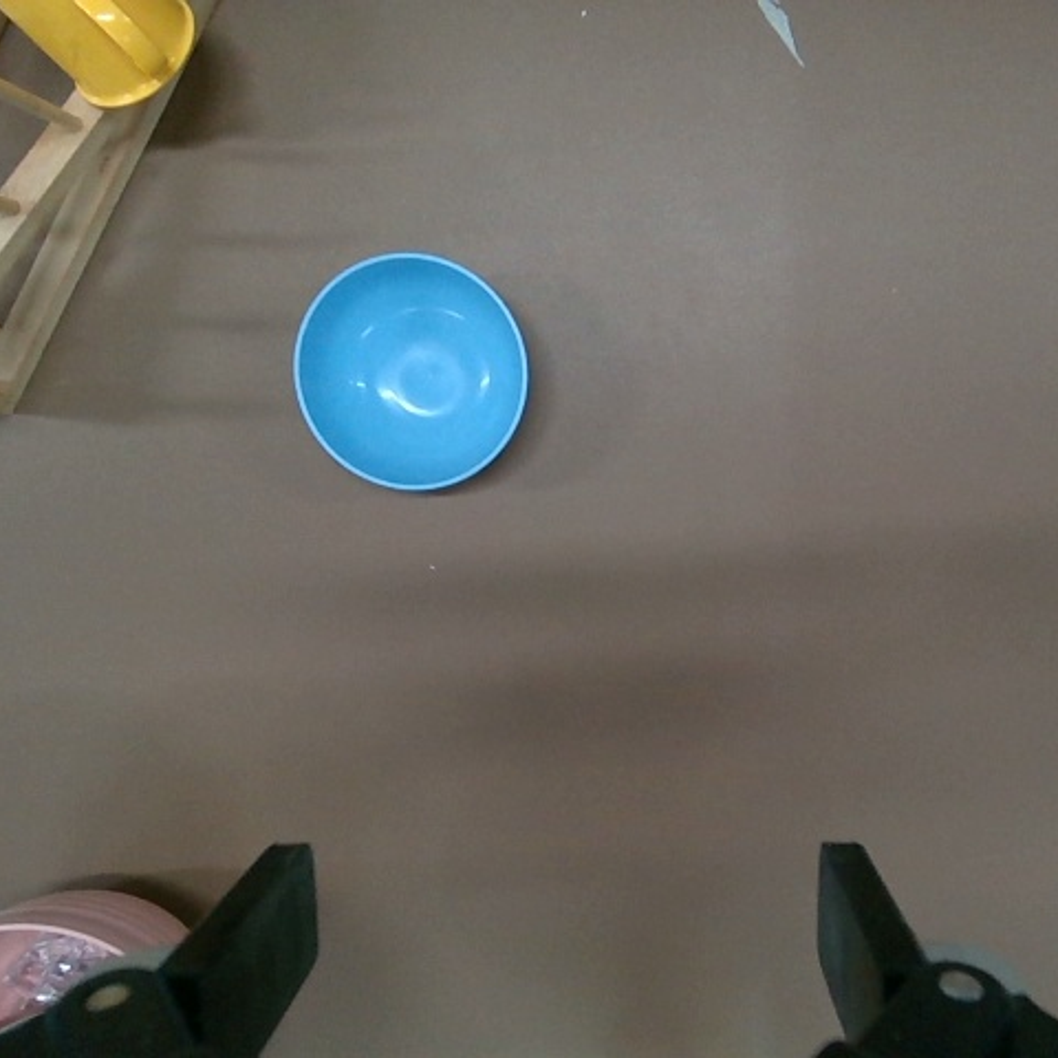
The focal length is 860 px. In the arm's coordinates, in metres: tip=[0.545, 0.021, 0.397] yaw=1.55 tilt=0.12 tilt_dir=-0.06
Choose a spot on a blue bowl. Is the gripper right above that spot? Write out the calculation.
Blue bowl: at (408, 353)
Going straight down, the gripper lands at: (610, 508)
Offset right in the image ~ -0.123 m
Offset up in the image ~ 0.101 m
Image right, in the arm's axes = (cos(yaw), sin(yaw)) = (cos(1.55), sin(1.55)) = (0.021, 1.000)
Image up, in the arm's axes = (-sin(yaw), cos(yaw)) = (-1.000, 0.021)
Move = offset right * image right + offset up * image up = -0.123 * (0.021, 1.000) + 0.101 * (-1.000, 0.021) = (-0.104, -0.121) m
Target = tip + move = (0.545, 0.021) + (-0.104, -0.121) = (0.441, -0.100) m
Length of the move = sqrt((-0.104)**2 + (-0.121)**2) = 0.160 m
Lined up (within 0.02 m)? 0.160 >= 0.02, so no
